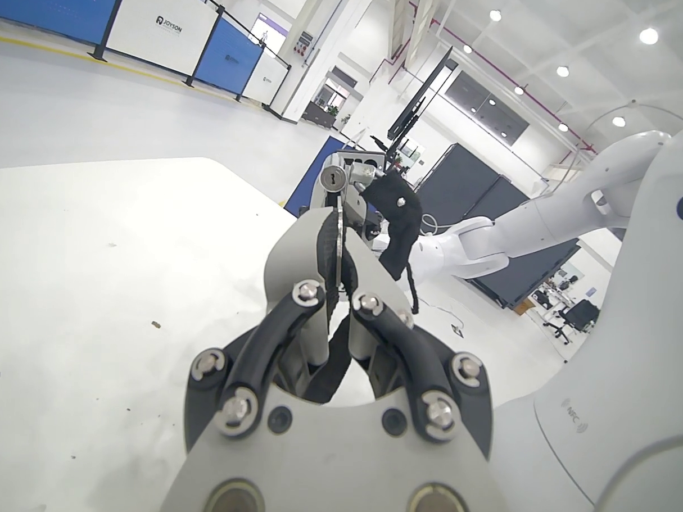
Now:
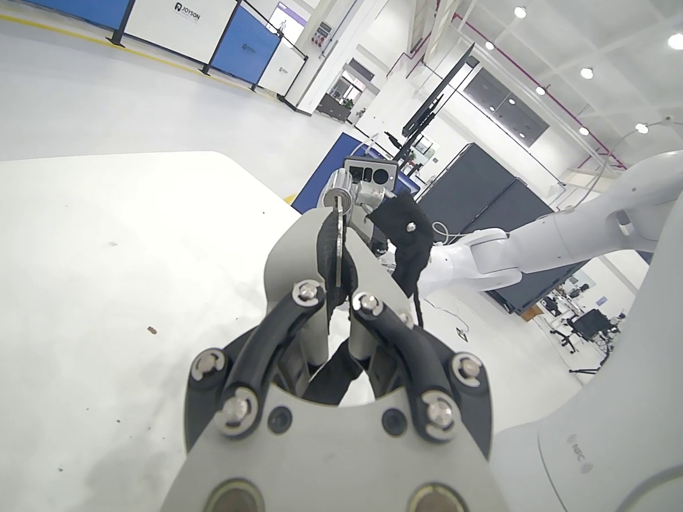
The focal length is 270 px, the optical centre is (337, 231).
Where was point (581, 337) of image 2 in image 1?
[573, 328]
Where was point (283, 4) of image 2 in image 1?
[264, 15]
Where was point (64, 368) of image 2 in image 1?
[72, 361]
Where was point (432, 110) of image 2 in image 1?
[415, 112]
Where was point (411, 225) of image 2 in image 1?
[401, 200]
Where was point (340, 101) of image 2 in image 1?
[325, 108]
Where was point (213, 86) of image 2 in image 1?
[197, 97]
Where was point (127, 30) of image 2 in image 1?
[109, 45]
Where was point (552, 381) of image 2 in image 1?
[548, 373]
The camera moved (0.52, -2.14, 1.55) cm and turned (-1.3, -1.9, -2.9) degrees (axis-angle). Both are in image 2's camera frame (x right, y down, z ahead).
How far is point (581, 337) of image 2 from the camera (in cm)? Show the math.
Same point in image 1: (573, 328)
Lens distortion: too large to triangulate
Depth by eye ~ 537.0 cm
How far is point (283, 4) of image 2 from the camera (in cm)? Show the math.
Same point in image 1: (264, 15)
Lens distortion: too large to triangulate
Depth by eye ~ 560.2 cm
